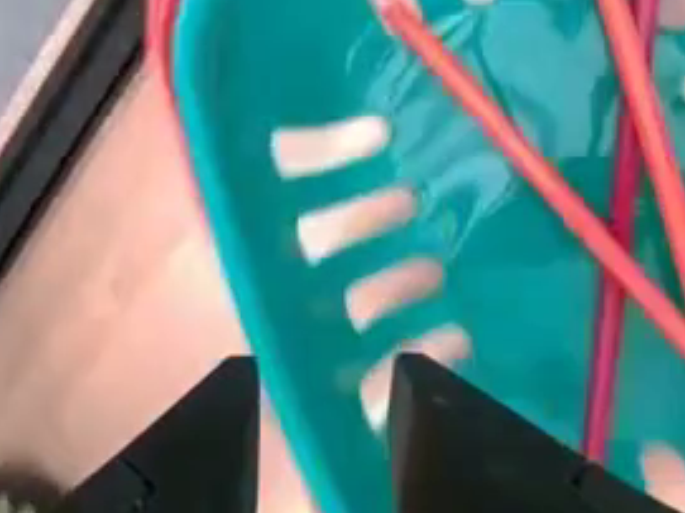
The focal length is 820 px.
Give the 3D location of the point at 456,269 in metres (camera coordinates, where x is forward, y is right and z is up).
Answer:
(0.284, 0.037, -0.004)

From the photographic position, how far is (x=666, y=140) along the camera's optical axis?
254 millimetres

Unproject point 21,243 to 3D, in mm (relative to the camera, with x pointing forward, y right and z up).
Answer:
(316, -129, 5)

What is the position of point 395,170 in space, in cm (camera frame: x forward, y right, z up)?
(28.0, 1.7, 2.9)

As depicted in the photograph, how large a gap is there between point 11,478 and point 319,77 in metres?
0.215

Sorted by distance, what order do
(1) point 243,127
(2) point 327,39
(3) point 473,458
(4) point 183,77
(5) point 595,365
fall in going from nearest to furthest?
(3) point 473,458
(4) point 183,77
(1) point 243,127
(2) point 327,39
(5) point 595,365

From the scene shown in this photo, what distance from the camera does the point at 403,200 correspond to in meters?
0.280

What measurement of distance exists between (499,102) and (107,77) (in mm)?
136

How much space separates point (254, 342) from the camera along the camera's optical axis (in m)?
0.190

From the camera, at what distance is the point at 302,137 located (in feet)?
0.825

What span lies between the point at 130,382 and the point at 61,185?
8.2 centimetres

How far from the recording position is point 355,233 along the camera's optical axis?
0.267 meters

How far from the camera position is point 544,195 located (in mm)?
270

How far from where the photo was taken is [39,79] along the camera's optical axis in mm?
283

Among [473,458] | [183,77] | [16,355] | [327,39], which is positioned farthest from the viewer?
[16,355]

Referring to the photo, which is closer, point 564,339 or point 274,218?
point 274,218

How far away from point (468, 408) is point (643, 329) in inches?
7.95

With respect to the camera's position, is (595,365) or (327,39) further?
(595,365)

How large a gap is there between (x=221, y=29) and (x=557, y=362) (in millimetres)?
158

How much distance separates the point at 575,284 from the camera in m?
0.279

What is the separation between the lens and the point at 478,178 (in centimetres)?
27.9

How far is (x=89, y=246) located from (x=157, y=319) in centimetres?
4.0

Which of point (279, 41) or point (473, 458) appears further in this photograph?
point (279, 41)
